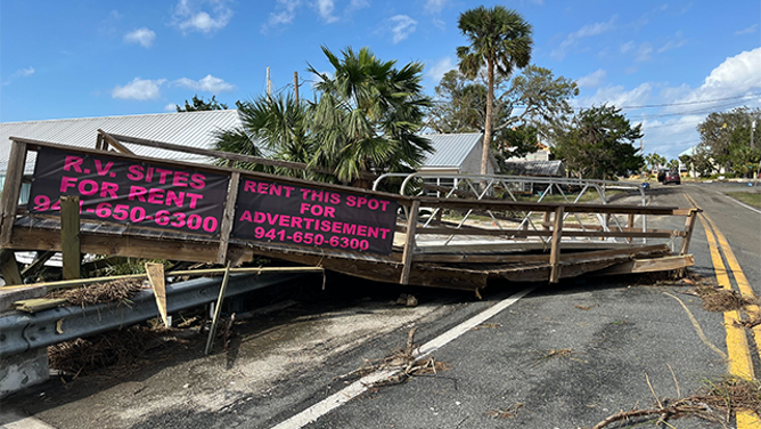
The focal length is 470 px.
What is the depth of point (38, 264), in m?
5.176
